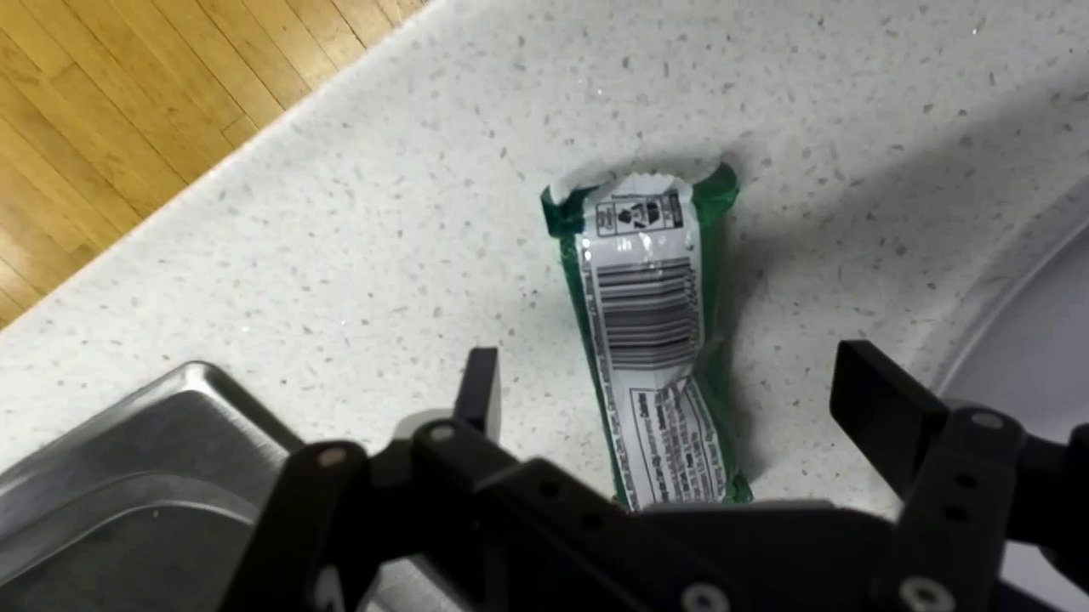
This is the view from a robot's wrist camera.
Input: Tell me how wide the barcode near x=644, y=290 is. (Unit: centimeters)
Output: 2.5 cm
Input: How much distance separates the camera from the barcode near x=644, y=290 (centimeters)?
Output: I'd estimate 16.6 cm.
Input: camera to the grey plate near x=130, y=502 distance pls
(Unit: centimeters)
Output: It's 24.6 cm away.
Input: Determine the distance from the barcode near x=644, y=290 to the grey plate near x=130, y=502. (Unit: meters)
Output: Roughly 0.223 m in a straight line.
